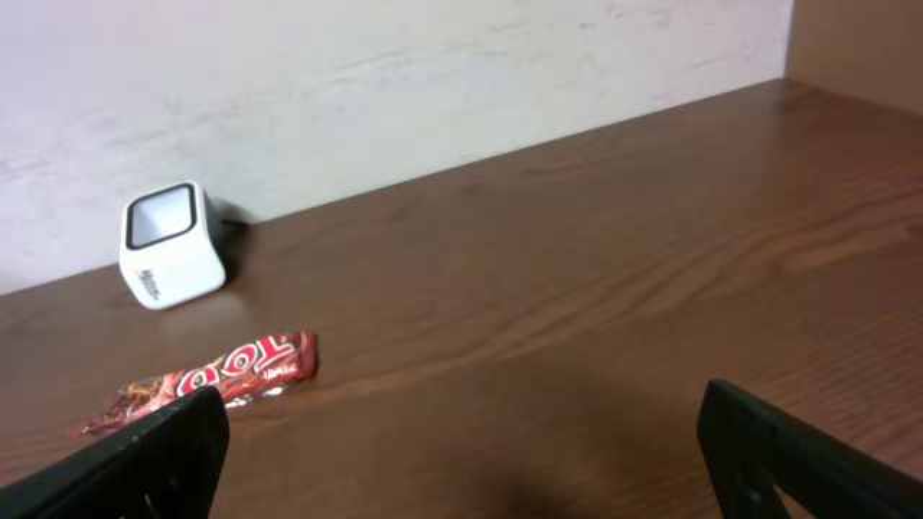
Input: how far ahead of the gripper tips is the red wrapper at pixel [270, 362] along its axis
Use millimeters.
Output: 204
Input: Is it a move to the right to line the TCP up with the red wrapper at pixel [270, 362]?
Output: No.
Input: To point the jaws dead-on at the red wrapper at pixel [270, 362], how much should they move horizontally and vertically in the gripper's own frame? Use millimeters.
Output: left by 137, down by 139
